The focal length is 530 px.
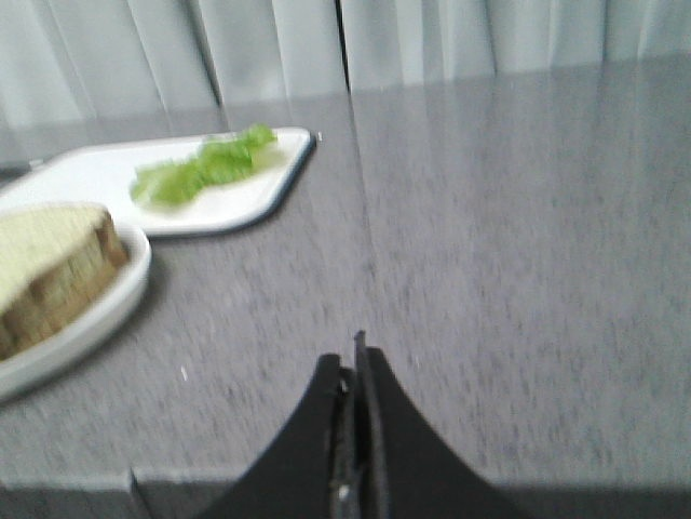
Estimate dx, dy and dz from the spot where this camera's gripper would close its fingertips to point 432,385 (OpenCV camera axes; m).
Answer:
(0.036, 0.028, 0.115)

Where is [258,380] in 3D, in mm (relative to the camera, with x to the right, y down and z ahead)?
(-39, 62, 250)

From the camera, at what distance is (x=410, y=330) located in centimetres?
26.6

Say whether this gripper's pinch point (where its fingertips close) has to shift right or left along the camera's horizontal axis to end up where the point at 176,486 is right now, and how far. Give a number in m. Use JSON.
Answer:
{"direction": "left", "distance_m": 0.069}

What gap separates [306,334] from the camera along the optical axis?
0.275 meters

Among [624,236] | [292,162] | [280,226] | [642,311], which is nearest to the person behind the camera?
[642,311]

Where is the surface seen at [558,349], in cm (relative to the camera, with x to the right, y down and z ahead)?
(9.7, 4.6, 23.9)

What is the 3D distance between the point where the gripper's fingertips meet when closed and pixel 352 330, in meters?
0.157

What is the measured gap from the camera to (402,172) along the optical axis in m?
0.458

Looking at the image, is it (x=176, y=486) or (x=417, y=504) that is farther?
(x=176, y=486)

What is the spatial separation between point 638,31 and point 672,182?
15.75 inches

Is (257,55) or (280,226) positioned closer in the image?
(280,226)

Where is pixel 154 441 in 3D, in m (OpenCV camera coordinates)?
(-0.079, 0.082, 0.227)

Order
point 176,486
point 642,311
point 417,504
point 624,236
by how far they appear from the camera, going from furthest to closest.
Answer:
point 624,236, point 642,311, point 176,486, point 417,504

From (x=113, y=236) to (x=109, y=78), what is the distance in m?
0.527

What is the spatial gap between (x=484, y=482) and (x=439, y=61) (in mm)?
713

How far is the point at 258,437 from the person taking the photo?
0.722ft

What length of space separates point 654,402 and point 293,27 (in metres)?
0.647

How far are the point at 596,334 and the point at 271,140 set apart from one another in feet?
1.147

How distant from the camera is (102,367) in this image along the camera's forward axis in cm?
27.7

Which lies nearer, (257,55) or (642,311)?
(642,311)

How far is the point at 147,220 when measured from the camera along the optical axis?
427 mm

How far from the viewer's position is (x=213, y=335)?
0.940 feet

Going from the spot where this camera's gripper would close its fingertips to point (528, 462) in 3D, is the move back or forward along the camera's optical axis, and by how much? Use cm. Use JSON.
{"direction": "forward", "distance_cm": 7.6}

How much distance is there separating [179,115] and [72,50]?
0.586 ft

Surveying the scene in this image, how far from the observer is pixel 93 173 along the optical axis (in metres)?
0.562

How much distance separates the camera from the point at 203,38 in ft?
2.447
